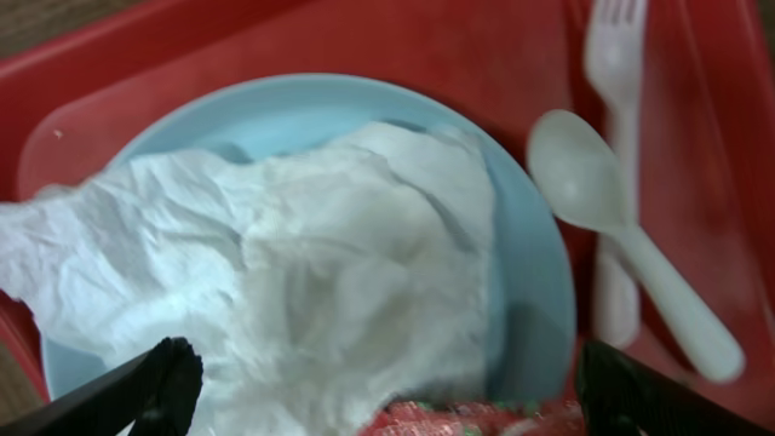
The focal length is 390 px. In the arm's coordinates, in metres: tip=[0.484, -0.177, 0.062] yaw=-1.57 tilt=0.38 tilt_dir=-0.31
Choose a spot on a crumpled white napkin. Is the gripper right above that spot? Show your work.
Crumpled white napkin: at (303, 267)
Going straight down, the gripper lands at: (367, 293)
Gap right in the image ≈ -0.024 m
Gap up in the image ≈ 0.010 m
Image right, in the arm's axes = (cos(yaw), sin(yaw)) = (cos(-1.57), sin(-1.57)) = (0.001, -1.000)
Image up, in the arm's axes = (-sin(yaw), cos(yaw)) = (1.000, 0.001)
Move = gap right · image right + gap up · image up = -0.024 · (0.001, -1.000) + 0.010 · (1.000, 0.001) = (0.010, 0.024) m
Goal = tip + move = (0.484, -0.177) + (0.010, 0.024) = (0.494, -0.153) m
Distance to move = √(0.010² + 0.024²) = 0.026 m
Lined up (within 0.02 m)? 0.026 ≥ 0.02, so no
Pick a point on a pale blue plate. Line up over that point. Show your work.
Pale blue plate: at (532, 279)
Going straight down, the gripper lands at: (367, 293)
Gap right in the image ≈ 0.065 m
Gap up in the image ≈ 0.005 m
Image right, in the arm's axes = (cos(yaw), sin(yaw)) = (cos(-1.57), sin(-1.57)) = (0.001, -1.000)
Image up, in the arm's axes = (-sin(yaw), cos(yaw)) = (1.000, 0.001)
Move = gap right · image right + gap up · image up = 0.065 · (0.001, -1.000) + 0.005 · (1.000, 0.001) = (0.005, -0.065) m
Goal = tip + move = (0.484, -0.177) + (0.005, -0.065) = (0.489, -0.242) m
Distance to move = √(0.005² + (-0.065)²) = 0.065 m
Lined up to begin with (within 0.02 m)? 0.065 ≥ 0.02, so no
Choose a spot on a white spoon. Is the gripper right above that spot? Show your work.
White spoon: at (586, 176)
Going straight down, the gripper lands at: (367, 293)
Gap right in the image ≈ 0.082 m
Gap up in the image ≈ 0.046 m
Image right, in the arm's axes = (cos(yaw), sin(yaw)) = (cos(-1.57), sin(-1.57)) = (0.001, -1.000)
Image up, in the arm's axes = (-sin(yaw), cos(yaw)) = (1.000, 0.001)
Move = gap right · image right + gap up · image up = 0.082 · (0.001, -1.000) + 0.046 · (1.000, 0.001) = (0.046, -0.082) m
Goal = tip + move = (0.484, -0.177) + (0.046, -0.082) = (0.530, -0.259) m
Distance to move = √(0.046² + (-0.082)²) = 0.094 m
Lined up (within 0.02 m)? 0.094 ≥ 0.02, so no
